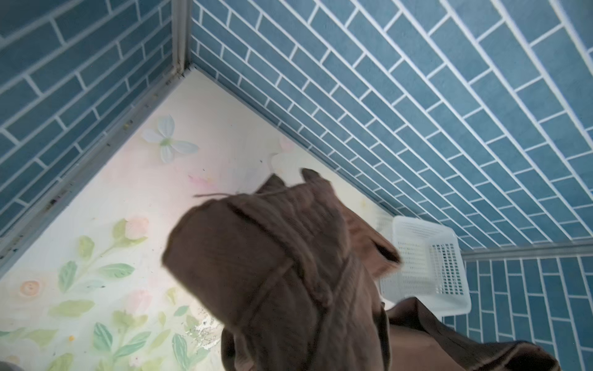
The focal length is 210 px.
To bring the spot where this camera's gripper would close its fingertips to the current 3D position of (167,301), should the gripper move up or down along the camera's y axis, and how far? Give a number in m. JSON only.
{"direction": "down", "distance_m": 0.130}

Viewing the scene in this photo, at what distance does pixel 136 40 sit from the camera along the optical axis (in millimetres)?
414

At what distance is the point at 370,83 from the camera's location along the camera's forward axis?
18.62 inches

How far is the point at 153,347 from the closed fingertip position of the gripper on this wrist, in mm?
427

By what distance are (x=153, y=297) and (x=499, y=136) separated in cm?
79.2

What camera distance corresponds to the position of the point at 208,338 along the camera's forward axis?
0.423 meters

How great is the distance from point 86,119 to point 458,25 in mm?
686

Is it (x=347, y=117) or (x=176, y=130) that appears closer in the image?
(x=176, y=130)

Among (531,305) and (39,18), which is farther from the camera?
(531,305)

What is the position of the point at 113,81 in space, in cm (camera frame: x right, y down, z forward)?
(-34.7, -22.6, 41.3)

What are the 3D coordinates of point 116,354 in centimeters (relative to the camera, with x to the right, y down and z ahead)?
(-29.7, 24.3, 35.6)

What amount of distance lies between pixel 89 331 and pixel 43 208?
9.53 inches

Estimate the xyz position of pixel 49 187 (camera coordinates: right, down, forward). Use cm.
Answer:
(-46.3, -3.0, 40.1)

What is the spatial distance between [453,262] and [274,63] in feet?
2.781

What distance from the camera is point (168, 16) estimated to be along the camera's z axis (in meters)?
0.465

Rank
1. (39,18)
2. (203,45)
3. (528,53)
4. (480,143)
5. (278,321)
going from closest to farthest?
(278,321) < (39,18) < (528,53) < (480,143) < (203,45)

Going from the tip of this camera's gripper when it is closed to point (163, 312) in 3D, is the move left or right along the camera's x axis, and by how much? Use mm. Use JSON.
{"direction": "left", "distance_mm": 240}

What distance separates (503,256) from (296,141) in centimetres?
82.6

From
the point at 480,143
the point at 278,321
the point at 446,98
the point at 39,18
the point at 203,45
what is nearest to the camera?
the point at 278,321

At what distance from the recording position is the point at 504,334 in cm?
65.2

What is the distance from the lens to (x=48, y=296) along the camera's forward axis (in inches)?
13.31

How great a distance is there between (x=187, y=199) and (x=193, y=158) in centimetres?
10.0

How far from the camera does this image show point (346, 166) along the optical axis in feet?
2.351

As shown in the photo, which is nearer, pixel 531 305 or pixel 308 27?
pixel 308 27

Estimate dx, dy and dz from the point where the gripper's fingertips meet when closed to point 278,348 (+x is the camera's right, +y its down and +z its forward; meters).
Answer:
(-0.003, 0.005, -0.009)

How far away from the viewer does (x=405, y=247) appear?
30.38 inches

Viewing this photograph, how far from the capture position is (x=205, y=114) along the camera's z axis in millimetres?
548
